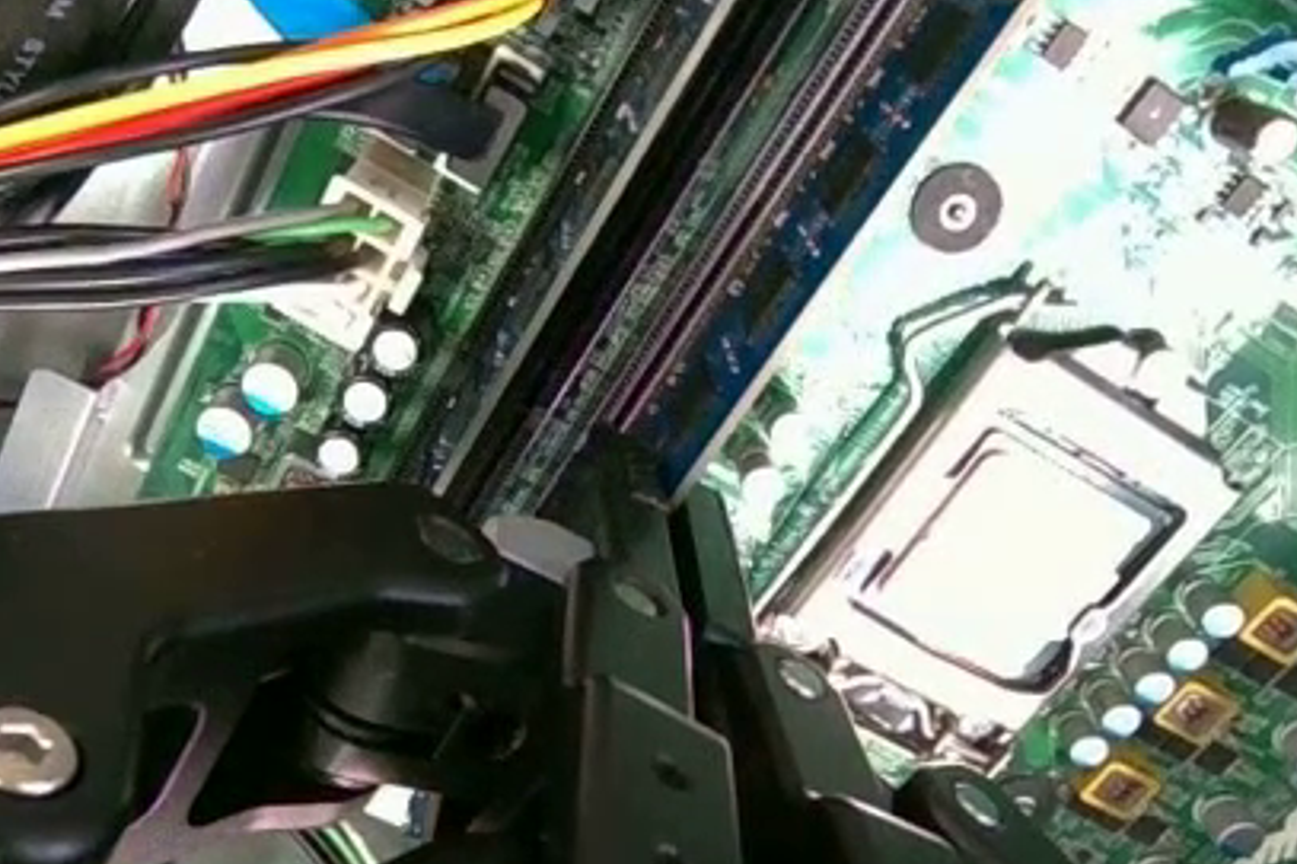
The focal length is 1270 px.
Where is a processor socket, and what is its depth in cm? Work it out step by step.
Pixel: (1040, 498)
Edge pixels: (901, 688), (1123, 392)
Apparent size = sqrt((1123 - 901)^2 + (688 - 392)^2) = 370 px
True size ≈ 5.5 cm
Distance = focal length * true size / apparent size = 1270 * 5.5 / 370 = 18.9 cm
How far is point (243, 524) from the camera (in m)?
0.102
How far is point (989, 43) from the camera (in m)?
0.141
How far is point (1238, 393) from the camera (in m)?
0.179
